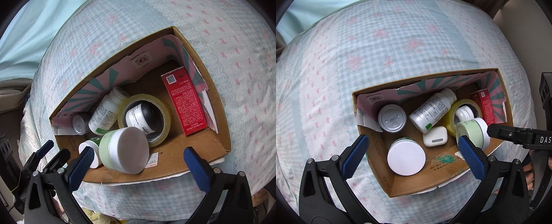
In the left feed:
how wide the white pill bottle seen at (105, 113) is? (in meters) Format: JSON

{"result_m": 0.045}

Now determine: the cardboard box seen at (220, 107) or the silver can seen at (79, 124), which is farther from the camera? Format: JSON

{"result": "silver can"}

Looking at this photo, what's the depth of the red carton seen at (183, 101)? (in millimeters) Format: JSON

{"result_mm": 148}

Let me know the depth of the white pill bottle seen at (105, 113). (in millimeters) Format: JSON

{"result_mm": 193}

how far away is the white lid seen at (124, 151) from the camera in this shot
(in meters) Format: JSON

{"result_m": 0.127}

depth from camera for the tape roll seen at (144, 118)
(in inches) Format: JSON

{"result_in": 6.5}

